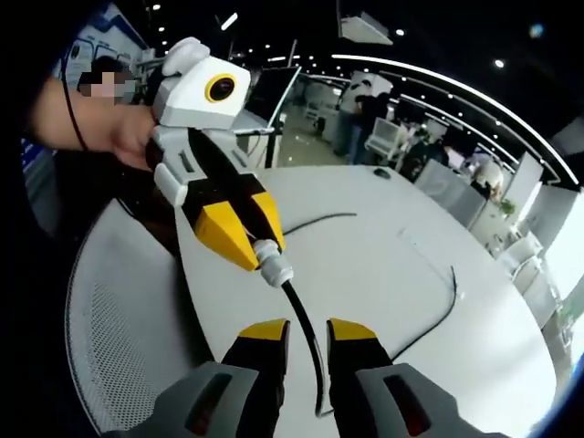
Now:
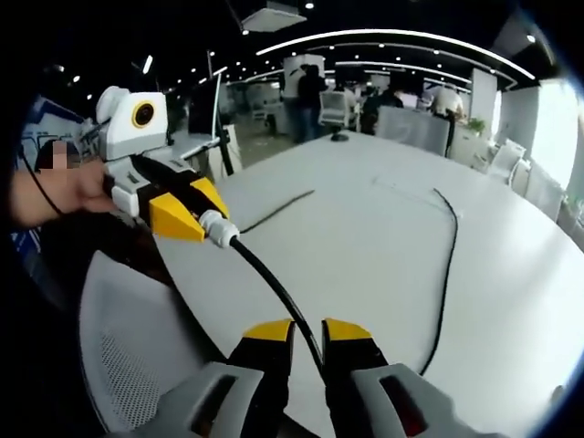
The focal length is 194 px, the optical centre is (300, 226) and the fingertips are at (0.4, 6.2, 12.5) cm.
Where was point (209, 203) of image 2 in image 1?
[268, 229]
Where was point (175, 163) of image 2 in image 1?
[236, 157]
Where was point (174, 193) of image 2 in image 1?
[233, 204]
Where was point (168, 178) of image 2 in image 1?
[228, 178]
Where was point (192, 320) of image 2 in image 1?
[186, 299]
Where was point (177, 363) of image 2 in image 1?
[160, 336]
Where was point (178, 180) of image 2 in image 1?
[239, 185]
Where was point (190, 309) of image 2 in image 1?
[189, 289]
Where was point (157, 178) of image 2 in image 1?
[215, 174]
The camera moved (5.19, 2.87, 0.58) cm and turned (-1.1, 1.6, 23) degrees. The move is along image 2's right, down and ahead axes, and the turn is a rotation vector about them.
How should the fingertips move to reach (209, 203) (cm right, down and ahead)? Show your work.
Same point in image 1: (268, 229)
Lens distortion: too large to triangulate
Depth ≈ 14.1 cm
Right of the camera ≈ -7.3 cm
Down from the camera ≈ -1.8 cm
From the fingertips = (right, down, depth) - fingertips = (-7.3, -1.8, 14.1) - (0.4, 6.2, 12.5) = (-7.7, -8.0, 1.6) cm
Would closing now pinch that exact spot? no
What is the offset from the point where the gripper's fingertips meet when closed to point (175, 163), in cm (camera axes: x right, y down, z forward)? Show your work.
Same point in image 1: (236, 157)
Lens distortion: too large to triangulate
Depth ≈ 16.2 cm
Right of the camera ≈ -12.9 cm
Down from the camera ≈ -6.5 cm
From the fingertips = (right, down, depth) - fingertips = (-12.9, -6.5, 16.2) - (0.4, 6.2, 12.5) = (-13.3, -12.7, 3.7) cm
Would closing now pinch that exact spot? no
